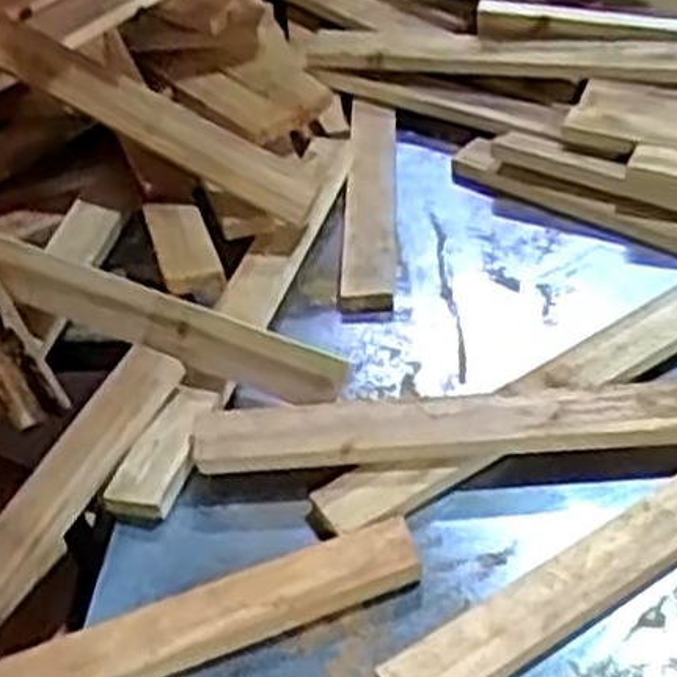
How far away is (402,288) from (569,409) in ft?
0.821

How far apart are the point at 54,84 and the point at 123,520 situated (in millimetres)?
463

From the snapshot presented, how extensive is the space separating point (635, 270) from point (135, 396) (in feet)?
1.512

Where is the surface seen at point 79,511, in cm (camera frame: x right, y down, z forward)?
(-21.0, 14.1, 91.4)

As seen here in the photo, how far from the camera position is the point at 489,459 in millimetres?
844

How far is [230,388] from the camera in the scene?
36.20 inches

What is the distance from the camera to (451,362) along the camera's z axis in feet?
3.175

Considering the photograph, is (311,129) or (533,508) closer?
(533,508)

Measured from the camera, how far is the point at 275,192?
1.047 m

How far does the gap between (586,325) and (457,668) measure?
1.290ft

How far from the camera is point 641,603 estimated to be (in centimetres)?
76.3

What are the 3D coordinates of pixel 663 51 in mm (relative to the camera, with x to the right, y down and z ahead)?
(325, -287, 1119)

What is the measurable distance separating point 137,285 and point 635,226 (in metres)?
0.465

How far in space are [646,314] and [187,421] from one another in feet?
1.280

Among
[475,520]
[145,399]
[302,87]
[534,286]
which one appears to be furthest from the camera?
[302,87]

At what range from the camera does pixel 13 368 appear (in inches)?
37.75

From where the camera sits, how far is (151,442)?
0.879 meters

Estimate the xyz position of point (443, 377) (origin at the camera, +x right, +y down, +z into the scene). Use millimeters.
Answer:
(90, 34, 959)

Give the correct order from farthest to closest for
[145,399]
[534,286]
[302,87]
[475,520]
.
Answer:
[302,87], [534,286], [145,399], [475,520]

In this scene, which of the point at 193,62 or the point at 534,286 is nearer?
the point at 534,286

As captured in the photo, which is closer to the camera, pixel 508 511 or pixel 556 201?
pixel 508 511

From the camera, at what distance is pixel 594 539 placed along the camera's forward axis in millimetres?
799

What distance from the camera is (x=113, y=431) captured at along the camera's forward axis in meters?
0.901
